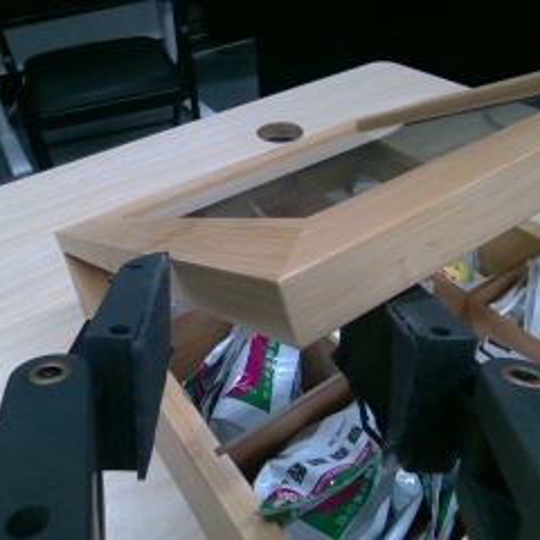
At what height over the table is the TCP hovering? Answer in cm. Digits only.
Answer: 16.2
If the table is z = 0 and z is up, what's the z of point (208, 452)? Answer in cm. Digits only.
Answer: 7.4
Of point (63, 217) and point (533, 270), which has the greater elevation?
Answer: point (533, 270)
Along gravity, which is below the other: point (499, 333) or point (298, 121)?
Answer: point (298, 121)
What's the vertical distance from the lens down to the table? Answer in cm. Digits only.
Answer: 24.3
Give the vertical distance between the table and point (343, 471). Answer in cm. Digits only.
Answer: 8.0
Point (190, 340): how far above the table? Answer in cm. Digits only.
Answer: 5.4
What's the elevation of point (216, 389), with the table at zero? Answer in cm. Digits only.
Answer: 6.8
